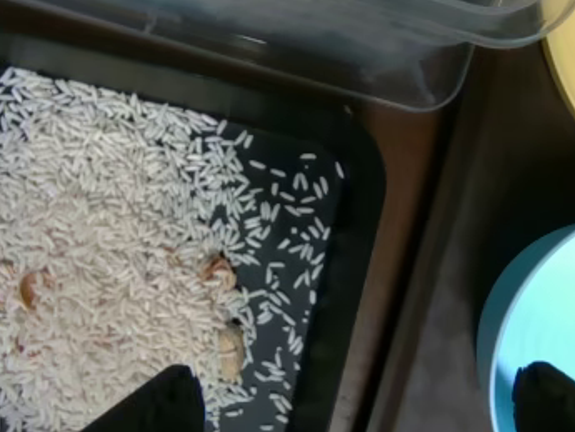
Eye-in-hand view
Input: What's the camera's distance to the spot at [129, 90]? Answer in a sentence.
Output: The camera is separated from the spot at [129, 90] by 8.2 inches.
Input: Checking: how far is the spot at [245, 145] from my camera right now? Answer in a sentence.
Output: From the look of it, the spot at [245, 145] is 8.3 inches from the camera.
Input: Give me the range from the camera to the spot at [367, 55]. Answer in a sentence.
Output: The spot at [367, 55] is at a depth of 7.9 inches.
Input: How far is the spot at [114, 35] from me, looking through this camera? Answer in a sentence.
Output: The spot at [114, 35] sits 8.0 inches from the camera.
Input: Need depth of the spot at [249, 367] from the camera. Answer in a sentence.
Output: Looking through the camera, the spot at [249, 367] is about 8.5 inches away.
Input: I want to know how far the spot at [92, 371] is from the camera. Answer in a sentence.
Output: The spot at [92, 371] appears at a camera distance of 8.4 inches.
